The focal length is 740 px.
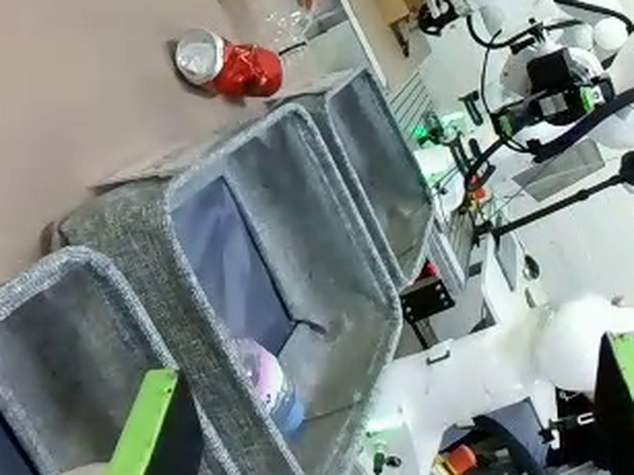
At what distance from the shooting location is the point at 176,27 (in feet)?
2.25

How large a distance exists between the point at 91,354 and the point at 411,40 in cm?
238.9

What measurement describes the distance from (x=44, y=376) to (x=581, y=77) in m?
0.70

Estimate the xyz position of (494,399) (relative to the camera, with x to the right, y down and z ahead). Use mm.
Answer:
(234, 216, 952)

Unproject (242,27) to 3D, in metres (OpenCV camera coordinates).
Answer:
(-0.087, -0.243, 0.840)

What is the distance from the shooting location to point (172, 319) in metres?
0.40

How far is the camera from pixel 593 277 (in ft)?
11.40

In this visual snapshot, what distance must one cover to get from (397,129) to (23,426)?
730mm

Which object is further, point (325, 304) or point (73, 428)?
point (325, 304)

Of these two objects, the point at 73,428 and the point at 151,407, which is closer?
the point at 151,407

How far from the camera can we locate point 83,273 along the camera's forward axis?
1.085 ft

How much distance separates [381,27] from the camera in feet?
7.26

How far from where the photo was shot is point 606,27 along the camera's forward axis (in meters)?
1.79

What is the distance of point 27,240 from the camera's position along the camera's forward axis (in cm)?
40.9

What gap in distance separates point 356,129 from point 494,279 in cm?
158.7

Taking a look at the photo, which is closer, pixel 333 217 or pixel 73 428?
pixel 73 428

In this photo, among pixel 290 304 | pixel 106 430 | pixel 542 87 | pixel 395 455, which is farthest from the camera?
pixel 395 455

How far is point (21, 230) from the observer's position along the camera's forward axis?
40.7 centimetres

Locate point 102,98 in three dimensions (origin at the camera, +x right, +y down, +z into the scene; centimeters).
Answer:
(-16.0, -10.2, 53.1)

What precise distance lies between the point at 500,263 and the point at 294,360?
82.64 inches

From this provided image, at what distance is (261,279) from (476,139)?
1.99 metres

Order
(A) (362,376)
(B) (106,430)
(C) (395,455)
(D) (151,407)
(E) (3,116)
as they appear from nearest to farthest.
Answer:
(D) (151,407) → (B) (106,430) → (E) (3,116) → (A) (362,376) → (C) (395,455)

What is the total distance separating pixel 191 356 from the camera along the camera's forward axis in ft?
1.31
